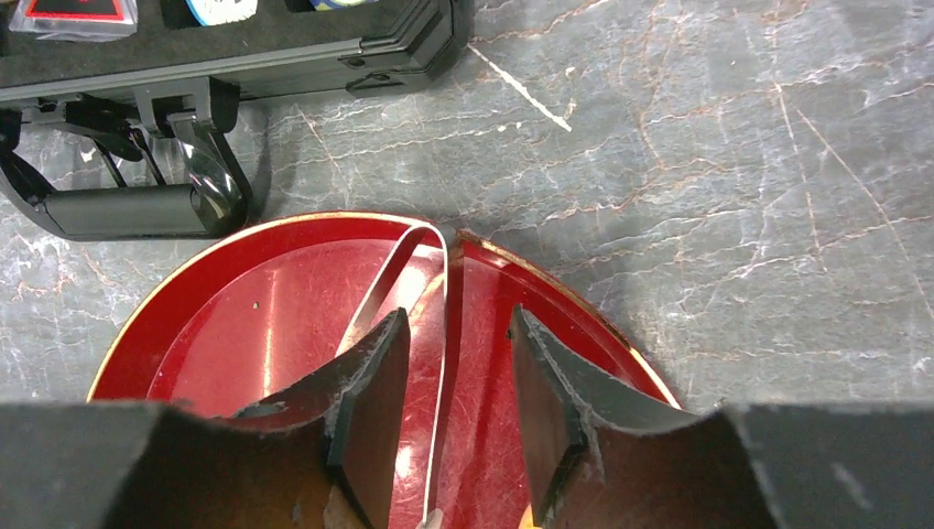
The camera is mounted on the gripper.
Q1. If the right half of the photo were blacked out, could you still see the part of the black case @ (x=163, y=82)?
A1. Yes.

Q2. To drag the red tray @ (x=235, y=327) toward the centre of the photo, which way should it be pulled, right or left?
A2. Right.

Q3. If someone looks at a mirrored copy of this photo, which side, left or right, should they search for the red tray @ (x=235, y=327)?
A3. Right.

